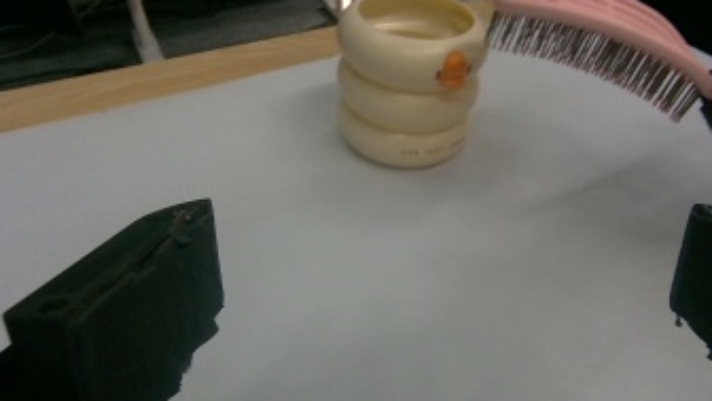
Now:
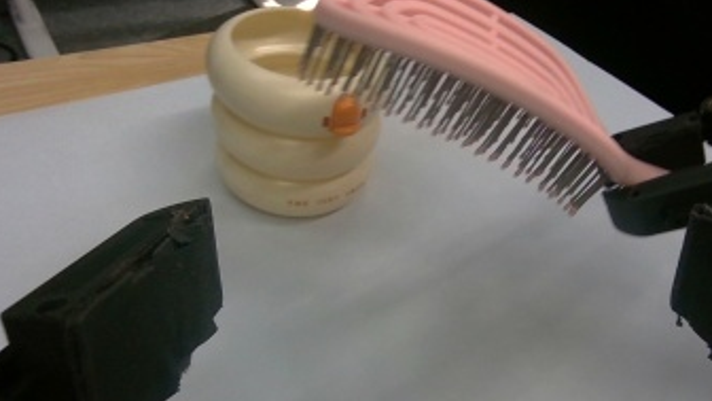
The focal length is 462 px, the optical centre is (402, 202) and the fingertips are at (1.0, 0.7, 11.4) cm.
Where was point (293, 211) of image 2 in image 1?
[405, 161]
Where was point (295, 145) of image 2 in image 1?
[410, 99]
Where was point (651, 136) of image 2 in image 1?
out of view
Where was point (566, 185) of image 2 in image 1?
[672, 102]
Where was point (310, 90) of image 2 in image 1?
[426, 48]
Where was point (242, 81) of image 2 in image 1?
[370, 44]
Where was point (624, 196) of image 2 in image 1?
out of view
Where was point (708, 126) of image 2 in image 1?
out of view
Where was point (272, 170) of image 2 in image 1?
[390, 124]
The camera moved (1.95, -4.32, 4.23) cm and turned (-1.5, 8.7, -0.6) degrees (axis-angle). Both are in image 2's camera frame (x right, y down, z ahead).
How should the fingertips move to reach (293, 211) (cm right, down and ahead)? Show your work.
In image 1: (405, 161)
Lens distortion: small
With the camera's turn undone = (405, 161) rotated by (1.5, -8.7, 0.6) degrees = (335, 148)
Disparity in y = 148 − 211 = -63 px
Pixels from centre = 148 − 202 = -54 px
Depth = (focal length × move down − pixels from centre × move ahead) / disparity = (462 × (-4.32) − (-54) × 4.23) / (-63) = (-1995.84 − (-228.42)) / (-63) = -1767.42 / (-63) = 28.1 cm
Right of the camera = (x − centre x) × depth / focal length = (293 − 402) × 28.1 / 462 = -6.6 cm
Down from the camera = (y − centre y) × depth / focal length = (211 − 202) × 28.1 / 462 = 0.5 cm
Offset = (right, down, depth) − fingertips = (-6.6, 0.5, 28.1) − (1.0, 0.7, 11.4) = (-7.6, -0.2, 16.7) cm
If I closed now, would that point be between the fingertips? no
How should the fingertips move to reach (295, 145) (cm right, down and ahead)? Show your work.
In image 1: (410, 99)
Lens distortion: small
With the camera's turn undone = (410, 99) rotated by (1.5, -8.7, 0.6) degrees = (340, 85)
Disparity in y = 85 − 145 = -60 px
Pixels from centre = 85 − 202 = -117 px
Depth = (focal length × move down − pixels from centre × move ahead) / disparity = (462 × (-4.32) − (-117) × 4.23) / (-60) = (-1995.84 − (-494.91)) / (-60) = -1500.93 / (-60) = 25.0 cm
Right of the camera = (x − centre x) × depth / focal length = (295 − 402) × 25.0 / 462 = -5.8 cm
Down from the camera = (y − centre y) × depth / focal length = (145 − 202) × 25.0 / 462 = -3.1 cm
Offset = (right, down, depth) − fingertips = (-5.8, -3.1, 25.0) − (1.0, 0.7, 11.4) = (-6.8, -3.8, 13.6) cm
If I closed now, would that point be between the fingertips? no
